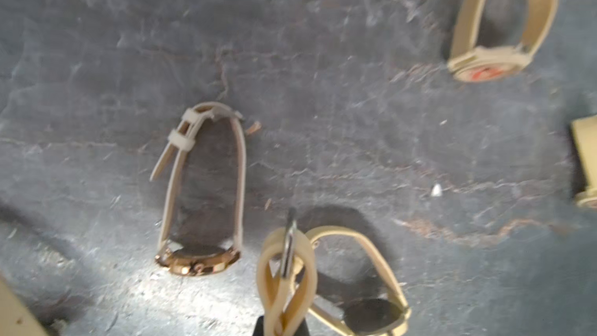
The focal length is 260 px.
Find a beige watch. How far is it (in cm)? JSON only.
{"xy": [474, 65], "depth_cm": 14.1}
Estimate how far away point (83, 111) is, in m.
0.119
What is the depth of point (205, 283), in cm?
14.7
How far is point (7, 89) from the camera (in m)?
0.111
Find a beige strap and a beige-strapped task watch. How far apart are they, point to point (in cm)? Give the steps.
Beige strap: pixel (210, 110), depth ≈ 11.8 cm
Beige-strapped task watch: pixel (199, 260), depth ≈ 11.6 cm
Gap in the image plane ≈ 6.2 cm
Depth gap = 11.8 − 11.6 = 0.2 cm
Total distance = √(gap in the image plane² + depth gap²) = √(6.2² + 0.2²) = 6.2 cm
